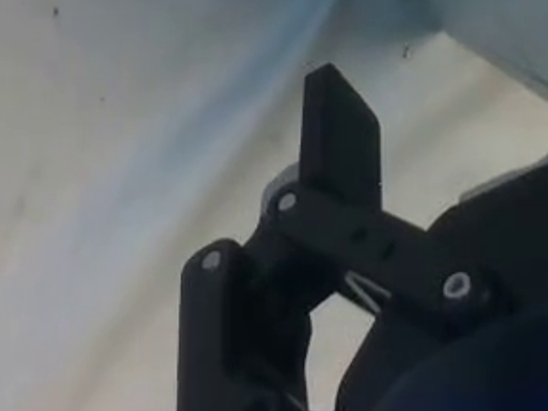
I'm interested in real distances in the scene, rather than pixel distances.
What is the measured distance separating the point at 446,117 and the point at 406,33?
0.180 feet

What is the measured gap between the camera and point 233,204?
0.55 metres

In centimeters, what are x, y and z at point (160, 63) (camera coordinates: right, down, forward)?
(-4.9, -6.2, 50.7)

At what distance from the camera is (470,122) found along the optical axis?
587 mm

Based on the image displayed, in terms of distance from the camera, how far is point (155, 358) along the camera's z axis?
575 millimetres

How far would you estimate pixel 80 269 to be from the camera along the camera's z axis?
0.54m

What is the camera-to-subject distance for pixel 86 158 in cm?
51.4

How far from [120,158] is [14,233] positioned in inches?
2.18

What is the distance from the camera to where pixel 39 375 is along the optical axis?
0.55 meters

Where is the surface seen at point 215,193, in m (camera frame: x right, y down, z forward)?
(-0.027, -0.006, 0.546)

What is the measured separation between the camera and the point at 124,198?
0.53m

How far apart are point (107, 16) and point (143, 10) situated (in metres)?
0.01

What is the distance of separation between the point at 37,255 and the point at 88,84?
0.08 meters

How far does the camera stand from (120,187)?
526mm

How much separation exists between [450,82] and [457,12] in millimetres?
71

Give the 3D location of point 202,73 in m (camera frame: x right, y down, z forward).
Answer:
(-0.032, -0.059, 0.516)

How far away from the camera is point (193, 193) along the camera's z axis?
1.776 ft
